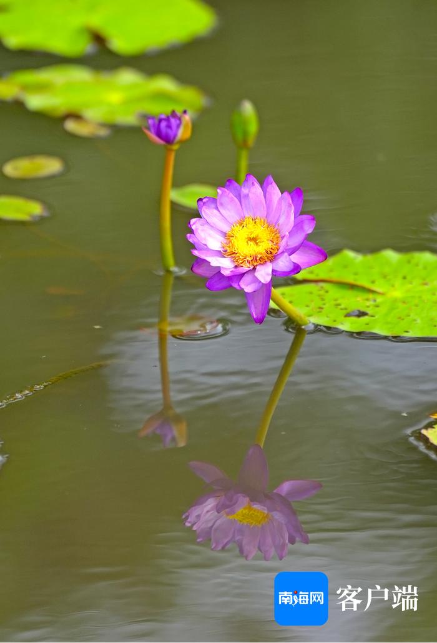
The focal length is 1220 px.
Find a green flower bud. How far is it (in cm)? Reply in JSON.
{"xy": [245, 125], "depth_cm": 133.0}
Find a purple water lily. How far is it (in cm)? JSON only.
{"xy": [253, 240], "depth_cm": 105.6}
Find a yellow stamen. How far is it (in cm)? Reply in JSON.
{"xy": [252, 242], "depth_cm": 105.4}
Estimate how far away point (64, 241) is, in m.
1.393
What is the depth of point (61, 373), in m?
1.164
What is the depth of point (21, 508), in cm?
101.6
